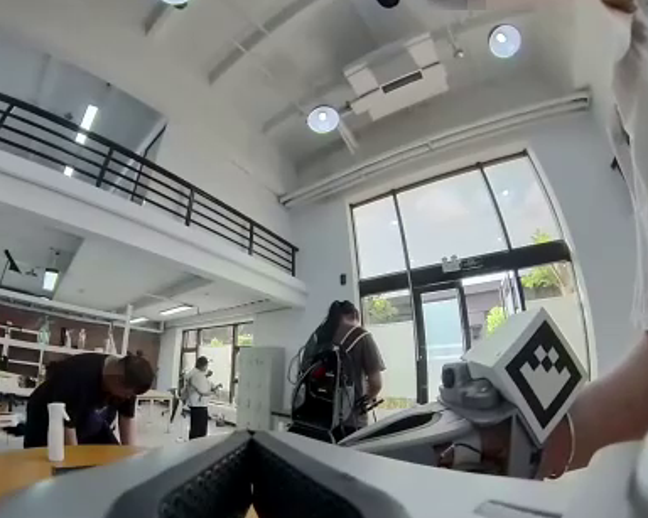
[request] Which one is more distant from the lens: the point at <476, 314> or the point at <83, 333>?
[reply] the point at <476, 314>
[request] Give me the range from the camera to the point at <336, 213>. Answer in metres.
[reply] 5.16 meters
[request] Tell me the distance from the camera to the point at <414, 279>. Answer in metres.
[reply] 4.29 meters
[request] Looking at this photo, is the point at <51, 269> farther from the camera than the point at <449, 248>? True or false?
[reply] false
